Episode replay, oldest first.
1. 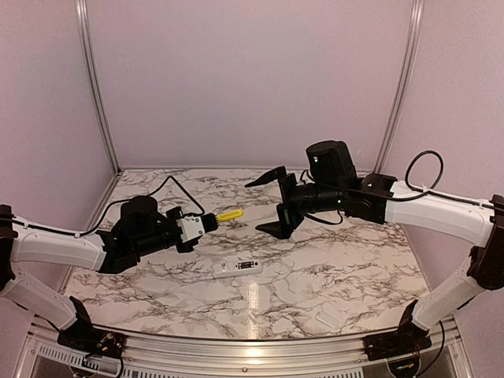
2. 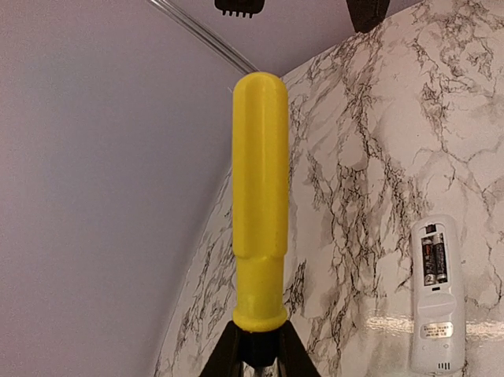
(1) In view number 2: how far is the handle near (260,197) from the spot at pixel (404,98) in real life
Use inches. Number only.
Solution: 14.3
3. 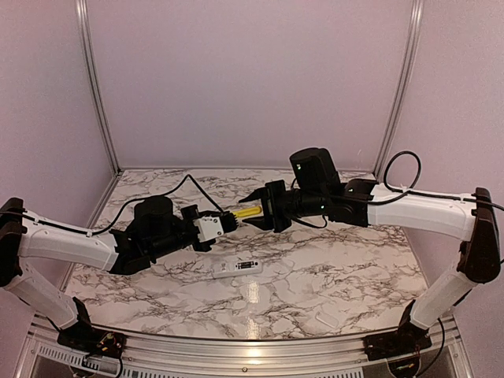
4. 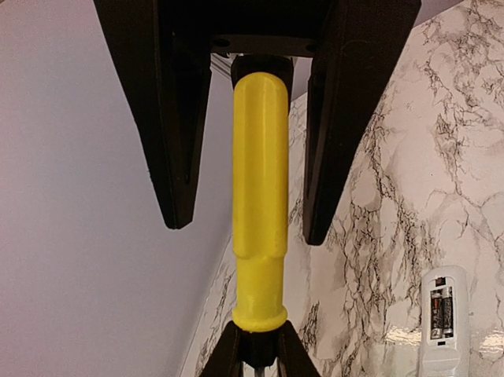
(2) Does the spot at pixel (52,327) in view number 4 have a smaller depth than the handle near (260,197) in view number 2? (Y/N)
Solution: N.
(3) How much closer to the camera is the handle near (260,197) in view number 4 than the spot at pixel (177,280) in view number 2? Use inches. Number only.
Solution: 19.6
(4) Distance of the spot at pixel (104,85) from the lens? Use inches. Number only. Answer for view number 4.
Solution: 21.9
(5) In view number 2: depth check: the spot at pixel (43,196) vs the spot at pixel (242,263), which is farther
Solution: spot at pixel (43,196)
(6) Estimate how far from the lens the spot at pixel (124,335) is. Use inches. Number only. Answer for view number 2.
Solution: 18.5
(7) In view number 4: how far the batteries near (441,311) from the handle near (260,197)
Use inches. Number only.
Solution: 8.4
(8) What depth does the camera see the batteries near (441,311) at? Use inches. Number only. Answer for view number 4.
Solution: 7.0
